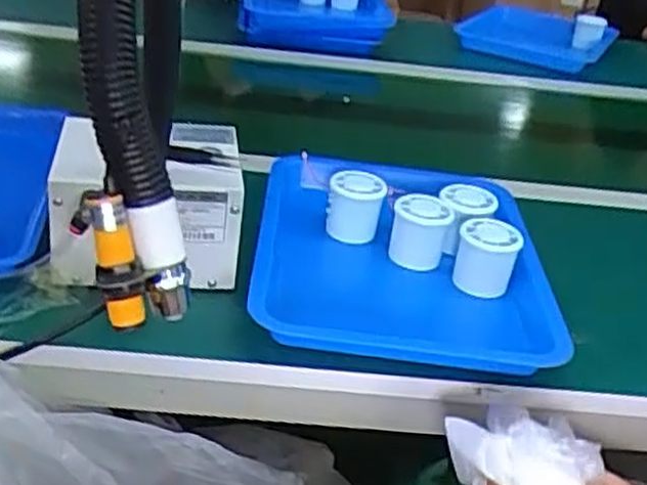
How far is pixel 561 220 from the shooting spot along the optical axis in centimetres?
98.9

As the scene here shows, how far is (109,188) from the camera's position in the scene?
385 mm

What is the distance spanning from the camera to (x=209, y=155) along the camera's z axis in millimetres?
681

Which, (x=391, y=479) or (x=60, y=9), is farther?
(x=391, y=479)

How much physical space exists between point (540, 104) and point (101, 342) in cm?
96.5

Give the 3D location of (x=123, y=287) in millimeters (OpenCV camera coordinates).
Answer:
(-98, 22, 388)

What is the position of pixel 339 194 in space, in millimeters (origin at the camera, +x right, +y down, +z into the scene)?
(15, -46, 787)

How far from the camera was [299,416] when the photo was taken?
0.650 meters

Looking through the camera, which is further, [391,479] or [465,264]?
[391,479]

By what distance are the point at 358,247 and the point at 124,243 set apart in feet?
1.404

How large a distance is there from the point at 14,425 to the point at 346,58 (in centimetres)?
84.1

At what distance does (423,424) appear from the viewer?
2.175ft

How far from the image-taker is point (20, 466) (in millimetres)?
611

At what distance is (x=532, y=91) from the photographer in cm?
133.9

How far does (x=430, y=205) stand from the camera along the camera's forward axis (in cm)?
76.5

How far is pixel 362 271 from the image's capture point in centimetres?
81.1

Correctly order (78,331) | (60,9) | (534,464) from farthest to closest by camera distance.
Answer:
(60,9), (78,331), (534,464)

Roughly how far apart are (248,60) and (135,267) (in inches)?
37.19

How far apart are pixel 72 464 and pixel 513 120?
0.985 metres

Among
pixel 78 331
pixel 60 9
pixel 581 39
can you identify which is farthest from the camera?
pixel 581 39

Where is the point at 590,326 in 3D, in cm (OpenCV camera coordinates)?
(38.5, 12.2, 118.5)

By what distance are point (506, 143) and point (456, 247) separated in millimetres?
551

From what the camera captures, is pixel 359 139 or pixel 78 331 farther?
pixel 359 139
